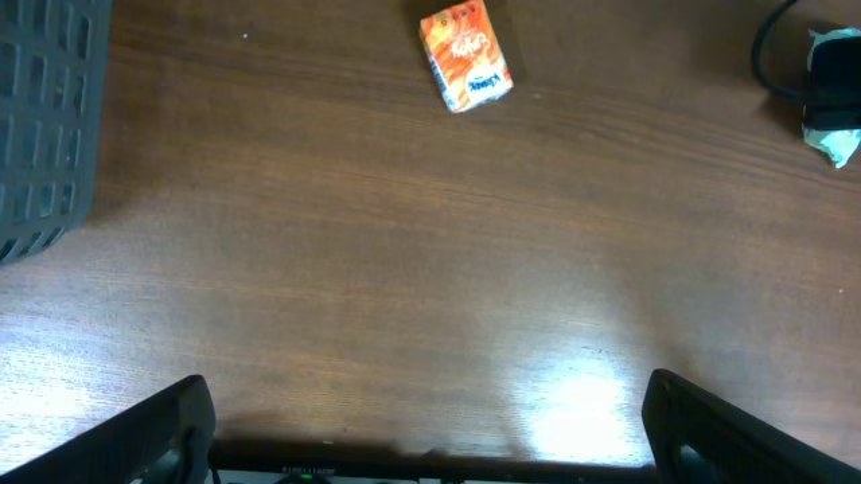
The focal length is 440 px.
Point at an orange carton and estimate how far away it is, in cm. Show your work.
Pixel: (459, 38)
Endpoints: (432, 68), (497, 44)
Size in pixels = √((497 − 432)² + (68 − 44)²) = 69 px
Actual size ≈ 5.5 cm
Distance = focal length × actual size / size in pixels = 440 × 5.5 / 69 = 35.1 cm
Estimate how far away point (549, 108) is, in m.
0.387
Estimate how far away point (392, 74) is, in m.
0.363
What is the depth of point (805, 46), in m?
0.418
